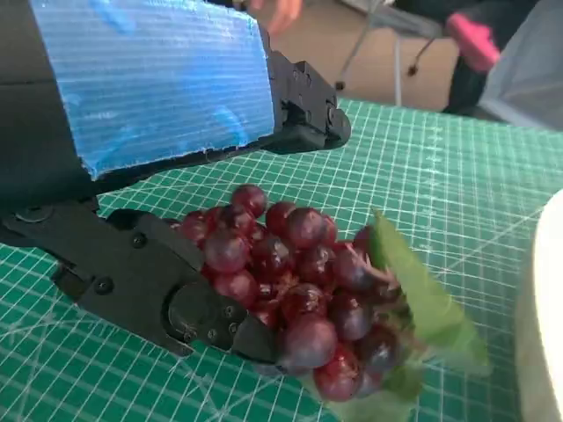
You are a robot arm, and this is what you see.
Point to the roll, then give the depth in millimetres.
I can't tell, because I don't see any roll.
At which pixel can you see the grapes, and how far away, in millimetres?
(x=295, y=277), 143 millimetres
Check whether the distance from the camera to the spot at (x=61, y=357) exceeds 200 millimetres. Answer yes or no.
No.
